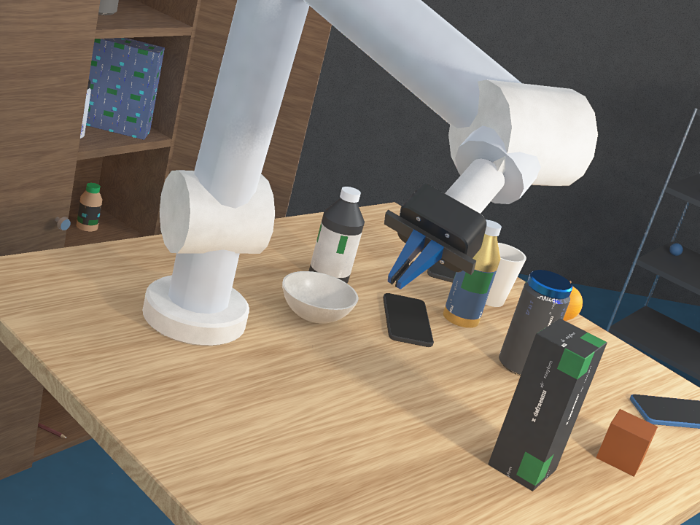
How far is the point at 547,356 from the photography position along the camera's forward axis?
4.047ft

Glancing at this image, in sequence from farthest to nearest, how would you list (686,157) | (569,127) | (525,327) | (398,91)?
(686,157), (398,91), (525,327), (569,127)

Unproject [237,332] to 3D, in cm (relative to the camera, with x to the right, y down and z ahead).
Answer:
(-15.3, 9.5, 142.5)

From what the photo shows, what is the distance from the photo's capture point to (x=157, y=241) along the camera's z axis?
1.65m

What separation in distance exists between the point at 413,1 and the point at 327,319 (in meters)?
0.53

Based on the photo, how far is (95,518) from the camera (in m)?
2.33

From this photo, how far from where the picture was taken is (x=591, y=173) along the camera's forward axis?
4.04 m

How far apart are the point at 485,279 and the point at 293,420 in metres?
0.45

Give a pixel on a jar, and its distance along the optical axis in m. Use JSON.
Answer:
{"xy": [534, 316], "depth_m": 1.501}

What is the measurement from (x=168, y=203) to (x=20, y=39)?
69.4cm

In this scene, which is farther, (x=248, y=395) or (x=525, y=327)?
(x=525, y=327)

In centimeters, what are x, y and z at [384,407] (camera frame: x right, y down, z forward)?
(4.5, 19.0, 137.5)

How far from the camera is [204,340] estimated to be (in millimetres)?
1394

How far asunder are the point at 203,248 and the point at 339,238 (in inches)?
12.68

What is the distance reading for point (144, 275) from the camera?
5.046 feet

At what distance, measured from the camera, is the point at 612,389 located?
1579 millimetres

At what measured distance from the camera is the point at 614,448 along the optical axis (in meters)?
1.38

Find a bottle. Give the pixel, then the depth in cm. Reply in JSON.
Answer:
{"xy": [339, 236], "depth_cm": 162.5}

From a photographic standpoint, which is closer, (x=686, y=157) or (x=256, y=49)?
(x=256, y=49)
